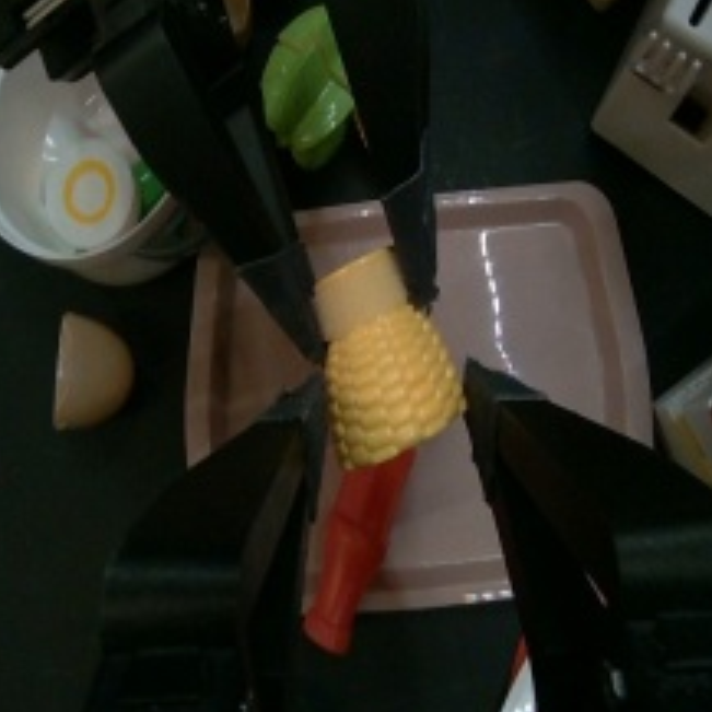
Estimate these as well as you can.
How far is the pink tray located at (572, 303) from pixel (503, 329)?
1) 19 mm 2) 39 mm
2)
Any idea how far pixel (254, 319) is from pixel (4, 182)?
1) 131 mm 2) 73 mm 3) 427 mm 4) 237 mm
1)
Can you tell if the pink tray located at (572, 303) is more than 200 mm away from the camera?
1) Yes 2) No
1)
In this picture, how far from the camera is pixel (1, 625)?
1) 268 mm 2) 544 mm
1)
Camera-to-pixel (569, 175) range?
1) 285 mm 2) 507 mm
1)
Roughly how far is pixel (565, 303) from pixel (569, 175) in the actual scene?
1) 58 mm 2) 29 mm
1)
